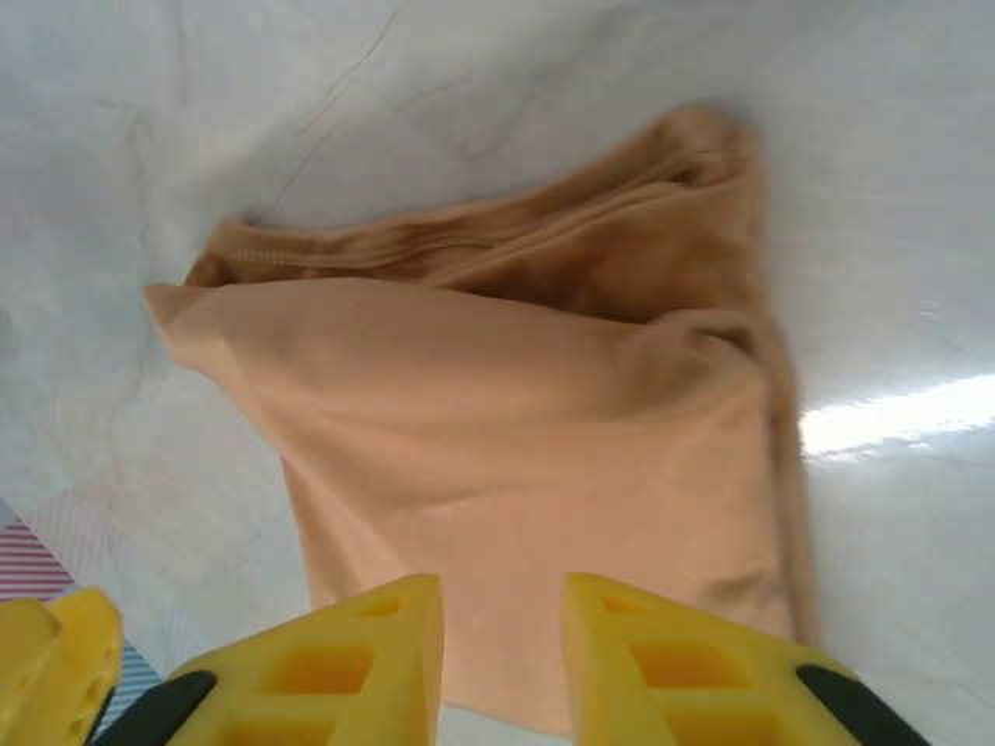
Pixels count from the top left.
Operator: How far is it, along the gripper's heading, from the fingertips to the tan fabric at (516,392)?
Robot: approximately 5.5 centimeters
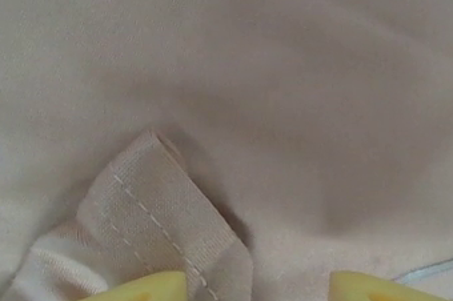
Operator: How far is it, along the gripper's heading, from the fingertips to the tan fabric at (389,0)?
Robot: approximately 2.3 centimeters
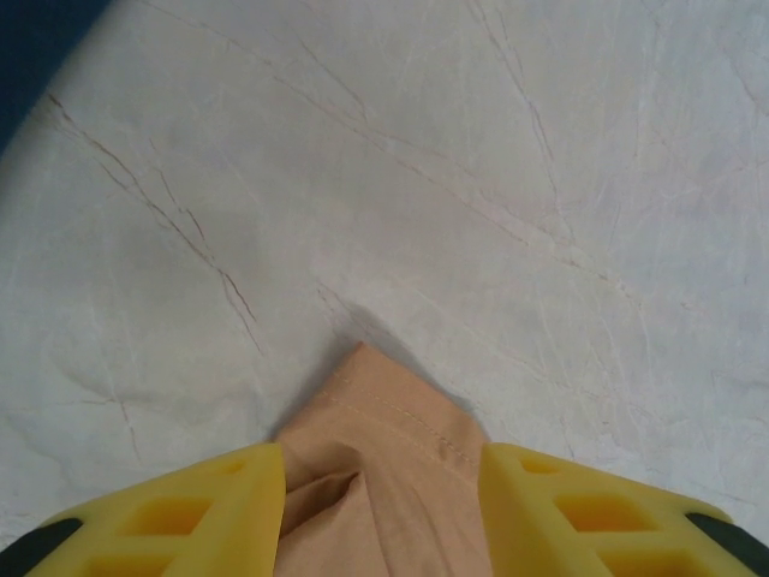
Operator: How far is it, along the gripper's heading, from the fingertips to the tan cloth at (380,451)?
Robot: approximately 3.9 centimeters
